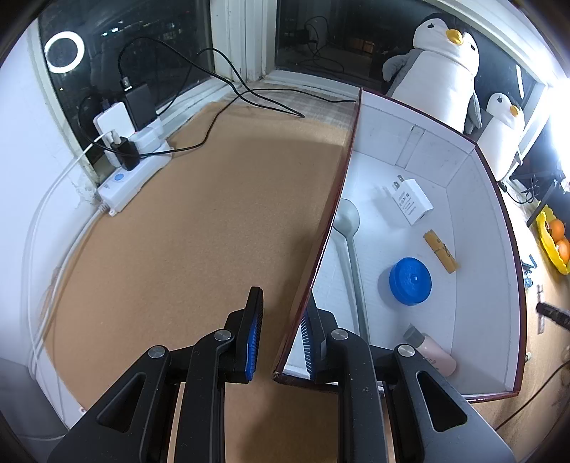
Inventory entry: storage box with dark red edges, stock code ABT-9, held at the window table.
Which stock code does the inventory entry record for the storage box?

Stock code ABT-9

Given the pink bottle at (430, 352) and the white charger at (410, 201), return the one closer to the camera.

pink bottle

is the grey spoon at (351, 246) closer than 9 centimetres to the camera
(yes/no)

no

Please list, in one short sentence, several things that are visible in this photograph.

The view includes penguin plush toys, a power strip, black cables, a white open box and a spoon.

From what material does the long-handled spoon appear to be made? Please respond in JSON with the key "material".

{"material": "metal"}

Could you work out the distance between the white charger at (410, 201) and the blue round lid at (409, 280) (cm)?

9.7

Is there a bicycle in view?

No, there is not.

